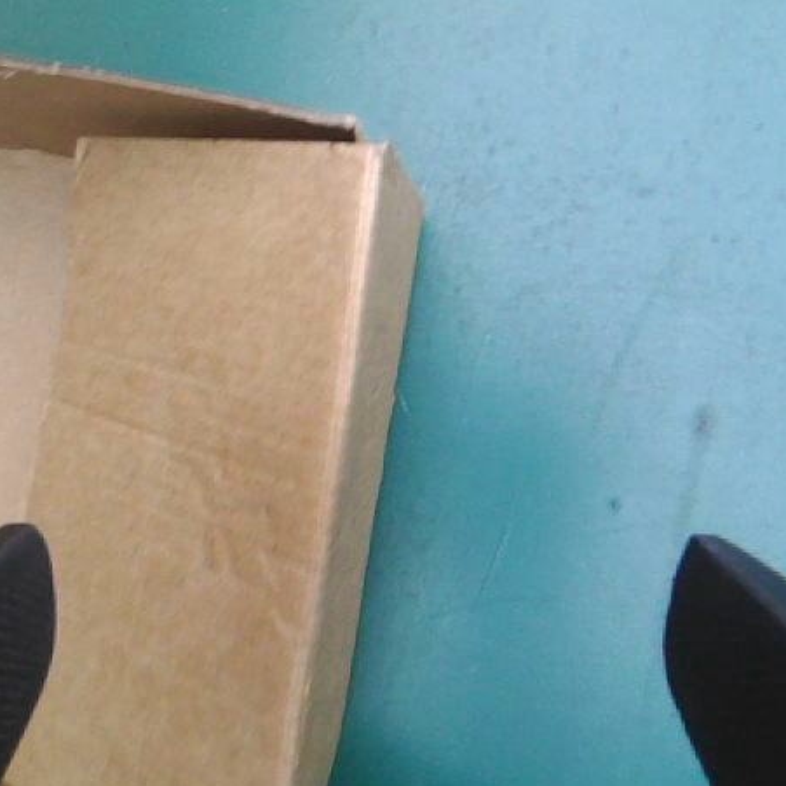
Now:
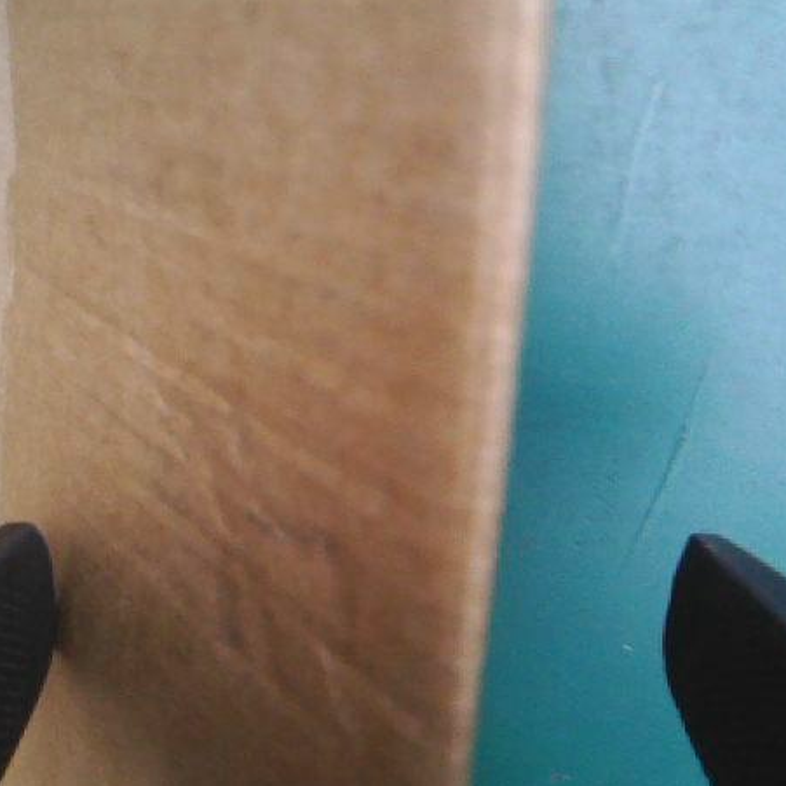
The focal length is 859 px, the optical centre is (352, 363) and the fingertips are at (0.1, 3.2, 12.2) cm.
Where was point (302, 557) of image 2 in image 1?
[253, 517]
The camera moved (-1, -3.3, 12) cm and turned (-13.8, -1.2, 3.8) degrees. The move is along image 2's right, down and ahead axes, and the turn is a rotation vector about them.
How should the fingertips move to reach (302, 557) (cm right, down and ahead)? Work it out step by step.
Same point in image 1: (253, 517)
Lens distortion: small
With the camera's turn undone = (253, 517) rotated by (13.8, 1.2, -3.8) degrees = (276, 314)
Parallax in y = 314 - 557 = -243 px
Pixels from centre = 314 - 363 = -49 px
Depth = (focal length · move down - pixels from centre · move ahead) / parallax = (859 · (-3.3) - (-49) · 12) / (-243) = (-2834.7 - (-588)) / (-243) = -2246.7 / (-243) = 9.2 cm
Right of the camera = (x - centre x) · depth / focal length = (302 - 352) · 9.2 / 859 = -0.5 cm
Down from the camera = (y - centre y) · depth / focal length = (557 - 363) · 9.2 / 859 = 2.1 cm
From the fingertips = (right, down, depth) - fingertips = (-0.5, 2.1, 9.2) - (0.1, 3.2, 12.2) = (-0.6, -1.1, -3.0) cm
Between the fingers? no
